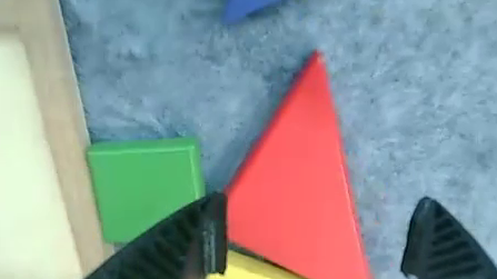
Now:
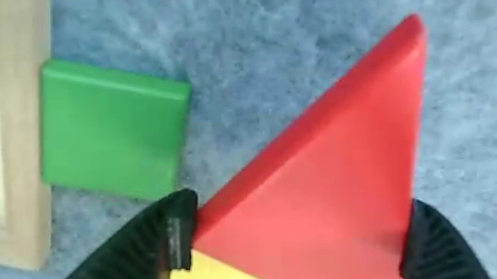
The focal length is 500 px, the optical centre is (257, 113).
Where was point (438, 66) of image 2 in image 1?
[361, 68]
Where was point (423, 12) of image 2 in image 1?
[333, 33]
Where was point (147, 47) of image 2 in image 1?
[140, 118]
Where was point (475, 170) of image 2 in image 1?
[427, 143]
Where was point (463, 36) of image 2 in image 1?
[369, 41]
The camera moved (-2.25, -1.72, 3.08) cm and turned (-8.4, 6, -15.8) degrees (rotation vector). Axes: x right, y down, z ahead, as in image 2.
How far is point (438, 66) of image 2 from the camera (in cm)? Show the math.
In image 1: (361, 68)
Lens distortion: small
With the camera's turn undone = (361, 68) rotated by (8.4, -6, 15.8) degrees = (328, 18)
Disparity in x = 328 - 438 = -110 px
Pixels from centre = 328 - 257 = 71 px
Depth = (focal length * move right - pixels from centre * move ahead) / disparity = (500 * (-2.25) - 71 * 3.08) / (-110) = (-1125 - 218.68) / (-110) = -1343.68 / (-110) = 12.2 cm
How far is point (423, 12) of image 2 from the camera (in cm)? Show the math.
In image 1: (333, 33)
Lens distortion: small
With the camera's turn undone = (333, 33) rotated by (8.4, -6, 15.8) degrees = (312, -25)
Disparity in x = 312 - 423 = -111 px
Pixels from centre = 312 - 257 = 55 px
Depth = (focal length * move right - pixels from centre * move ahead) / disparity = (500 * (-2.25) - 55 * 3.08) / (-111) = (-1125 - 169.4) / (-111) = -1294.4 / (-111) = 11.7 cm
